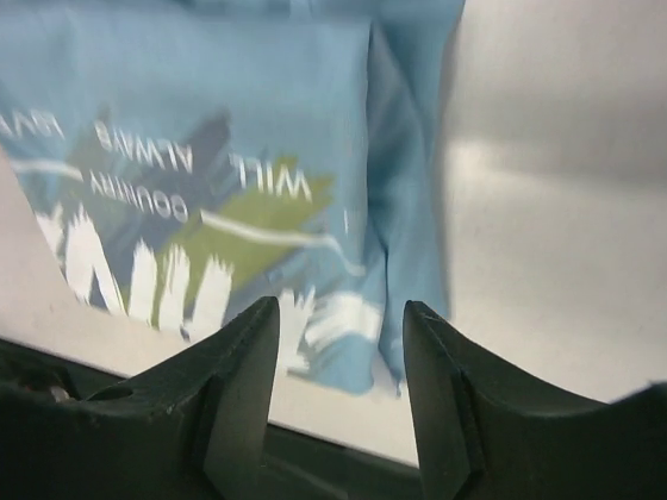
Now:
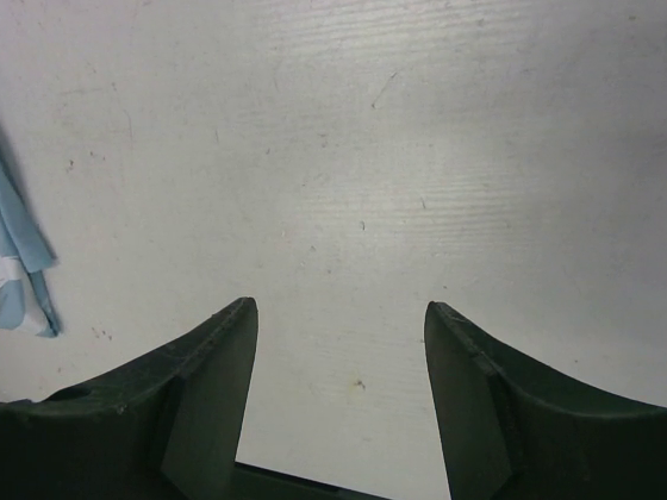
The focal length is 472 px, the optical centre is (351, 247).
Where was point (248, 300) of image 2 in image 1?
on the gripper
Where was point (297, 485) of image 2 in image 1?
[301, 439]
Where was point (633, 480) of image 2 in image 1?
on the gripper
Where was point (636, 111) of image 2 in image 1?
out of view
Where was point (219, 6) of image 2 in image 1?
out of view
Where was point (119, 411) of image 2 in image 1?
on the gripper
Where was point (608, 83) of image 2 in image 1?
out of view
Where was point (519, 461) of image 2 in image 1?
on the gripper
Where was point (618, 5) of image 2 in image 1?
out of view
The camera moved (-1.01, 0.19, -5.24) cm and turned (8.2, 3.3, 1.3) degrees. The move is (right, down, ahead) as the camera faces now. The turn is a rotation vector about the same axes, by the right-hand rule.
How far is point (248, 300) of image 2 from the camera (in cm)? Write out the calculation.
Same point in image 1: it moves with the camera, so can't triangulate
Estimated depth ≈ 14.2 cm
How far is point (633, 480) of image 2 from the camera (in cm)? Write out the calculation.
Same point in image 1: it moves with the camera, so can't triangulate
Estimated depth ≈ 4.8 cm
